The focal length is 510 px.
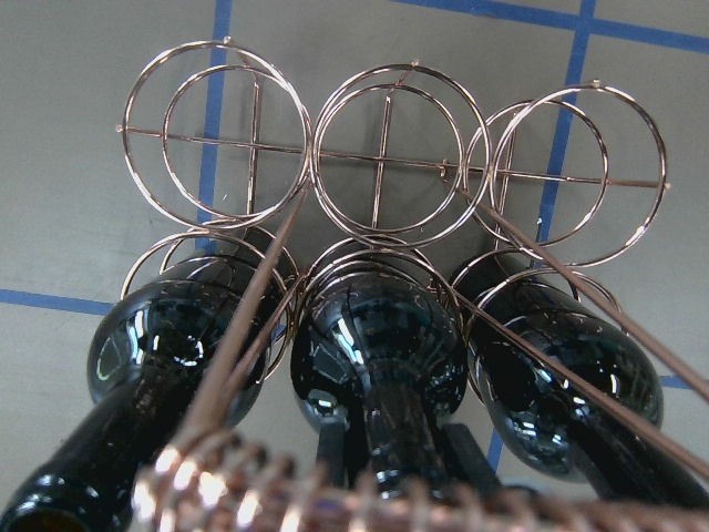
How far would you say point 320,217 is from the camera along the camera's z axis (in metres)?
0.362

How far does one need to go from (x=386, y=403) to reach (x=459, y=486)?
0.113ft

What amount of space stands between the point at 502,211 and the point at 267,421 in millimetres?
236

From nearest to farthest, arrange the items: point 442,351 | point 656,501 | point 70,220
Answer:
point 656,501
point 442,351
point 70,220

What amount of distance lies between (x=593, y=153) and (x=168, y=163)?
0.936 feet

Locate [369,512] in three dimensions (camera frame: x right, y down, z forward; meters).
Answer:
(0.002, 0.054, 0.110)

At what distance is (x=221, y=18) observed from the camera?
1.099 feet

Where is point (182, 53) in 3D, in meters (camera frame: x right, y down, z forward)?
(-0.119, -0.139, 0.339)

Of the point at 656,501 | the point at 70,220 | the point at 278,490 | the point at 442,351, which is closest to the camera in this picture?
the point at 278,490

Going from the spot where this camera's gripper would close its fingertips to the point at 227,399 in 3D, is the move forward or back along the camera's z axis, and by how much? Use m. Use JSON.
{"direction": "forward", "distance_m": 0.024}

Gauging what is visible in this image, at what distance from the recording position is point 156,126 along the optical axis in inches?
13.72

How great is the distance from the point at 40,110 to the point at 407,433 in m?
0.346

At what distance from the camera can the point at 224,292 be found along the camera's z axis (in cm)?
21.9

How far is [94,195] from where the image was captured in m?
0.356

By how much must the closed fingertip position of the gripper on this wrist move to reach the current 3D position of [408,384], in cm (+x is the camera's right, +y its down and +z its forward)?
(0.4, -2.2, 0.0)

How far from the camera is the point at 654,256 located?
0.374 meters

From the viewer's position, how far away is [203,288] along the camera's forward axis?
0.695 ft

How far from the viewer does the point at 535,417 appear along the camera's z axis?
0.214 m

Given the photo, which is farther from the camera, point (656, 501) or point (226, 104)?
point (226, 104)

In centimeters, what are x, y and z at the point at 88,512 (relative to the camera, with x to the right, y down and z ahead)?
(-6.4, 5.8, 11.9)

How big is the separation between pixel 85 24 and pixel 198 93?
0.084 m

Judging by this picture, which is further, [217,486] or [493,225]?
[493,225]

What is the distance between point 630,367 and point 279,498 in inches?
6.22

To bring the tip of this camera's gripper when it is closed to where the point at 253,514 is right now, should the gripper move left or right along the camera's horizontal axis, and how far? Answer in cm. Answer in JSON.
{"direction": "left", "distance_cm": 3.4}

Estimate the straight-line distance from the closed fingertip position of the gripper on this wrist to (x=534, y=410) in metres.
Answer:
0.083

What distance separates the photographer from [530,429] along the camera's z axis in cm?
21.7
